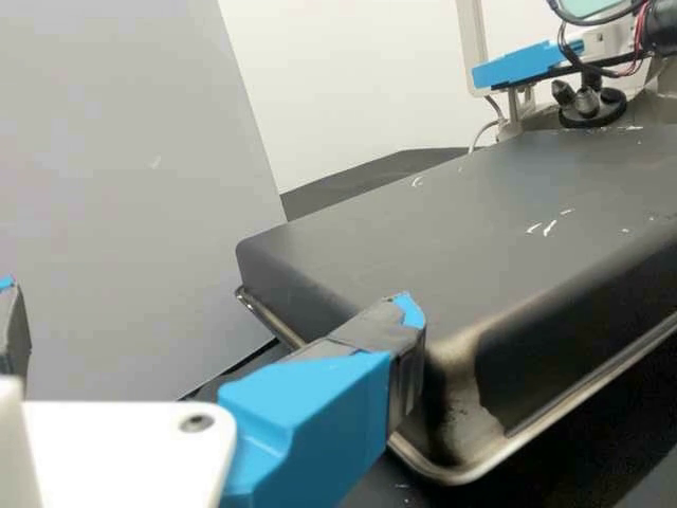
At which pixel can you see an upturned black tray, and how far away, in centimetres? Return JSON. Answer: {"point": [477, 243], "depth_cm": 27}
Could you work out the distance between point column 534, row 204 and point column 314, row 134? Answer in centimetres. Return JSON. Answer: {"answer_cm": 146}
